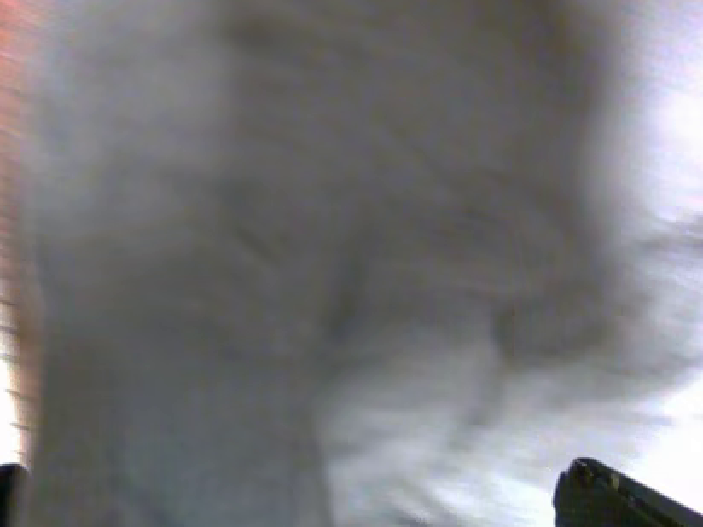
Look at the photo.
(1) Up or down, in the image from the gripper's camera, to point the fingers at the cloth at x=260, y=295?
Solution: up
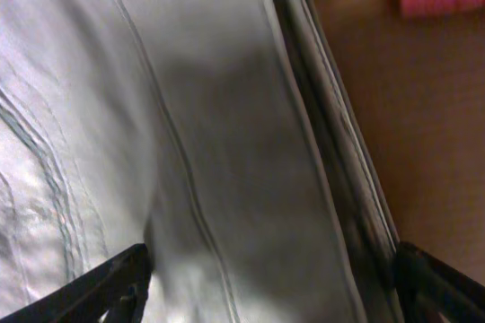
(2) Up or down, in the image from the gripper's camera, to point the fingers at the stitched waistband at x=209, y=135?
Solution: up
